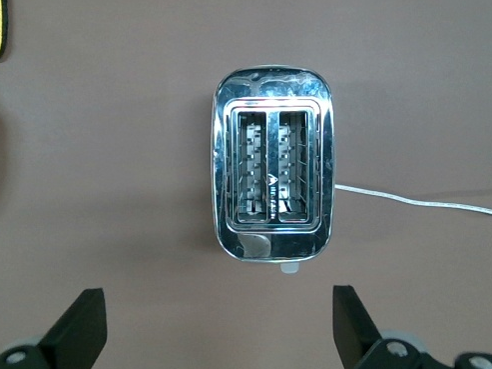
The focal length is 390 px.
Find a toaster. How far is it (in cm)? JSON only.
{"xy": [272, 164], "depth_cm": 48.9}
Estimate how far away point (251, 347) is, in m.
0.685
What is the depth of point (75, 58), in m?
0.666
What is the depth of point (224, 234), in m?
0.491
